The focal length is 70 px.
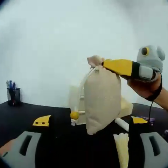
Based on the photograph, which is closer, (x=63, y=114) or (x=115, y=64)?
(x=115, y=64)

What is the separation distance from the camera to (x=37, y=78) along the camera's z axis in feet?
1.306

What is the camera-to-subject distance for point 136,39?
0.669 meters

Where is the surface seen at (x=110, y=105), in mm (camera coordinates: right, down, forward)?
(36, 30, 93)

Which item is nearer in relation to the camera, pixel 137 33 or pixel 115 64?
pixel 115 64

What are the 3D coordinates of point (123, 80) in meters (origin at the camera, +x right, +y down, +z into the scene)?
(0.362, -0.037, 0.607)

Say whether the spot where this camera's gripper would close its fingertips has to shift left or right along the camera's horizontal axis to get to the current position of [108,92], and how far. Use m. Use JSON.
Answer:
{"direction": "right", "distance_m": 0.026}

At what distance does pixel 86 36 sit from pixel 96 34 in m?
0.095

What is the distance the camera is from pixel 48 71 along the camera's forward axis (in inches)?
16.45

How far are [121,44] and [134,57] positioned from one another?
9.40 inches

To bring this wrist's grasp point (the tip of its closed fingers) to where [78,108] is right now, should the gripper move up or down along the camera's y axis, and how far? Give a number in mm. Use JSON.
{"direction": "down", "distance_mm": 40}

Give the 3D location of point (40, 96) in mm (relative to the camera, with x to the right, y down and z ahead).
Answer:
(-278, 80, 407)

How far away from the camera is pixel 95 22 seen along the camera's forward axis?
1.614 feet

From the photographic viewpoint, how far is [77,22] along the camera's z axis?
0.444 m

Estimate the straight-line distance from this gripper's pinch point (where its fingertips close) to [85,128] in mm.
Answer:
167

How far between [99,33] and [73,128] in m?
0.677

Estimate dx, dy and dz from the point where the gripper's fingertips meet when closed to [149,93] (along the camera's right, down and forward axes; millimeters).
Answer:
(168, -23, 13)

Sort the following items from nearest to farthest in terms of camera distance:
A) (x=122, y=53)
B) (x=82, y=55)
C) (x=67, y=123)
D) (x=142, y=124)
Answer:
1. (x=142, y=124)
2. (x=67, y=123)
3. (x=82, y=55)
4. (x=122, y=53)

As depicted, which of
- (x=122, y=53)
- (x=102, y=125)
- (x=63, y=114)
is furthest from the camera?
(x=122, y=53)

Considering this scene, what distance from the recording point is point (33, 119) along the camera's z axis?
0.225 meters

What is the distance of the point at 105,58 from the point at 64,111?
47.5cm

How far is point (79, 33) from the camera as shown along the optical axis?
0.460 m

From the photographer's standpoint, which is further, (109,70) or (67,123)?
(67,123)

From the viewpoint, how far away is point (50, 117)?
0.333ft

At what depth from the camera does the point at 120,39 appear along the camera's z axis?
1.912ft

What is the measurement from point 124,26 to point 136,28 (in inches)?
8.89

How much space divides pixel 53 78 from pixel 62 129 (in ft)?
1.012
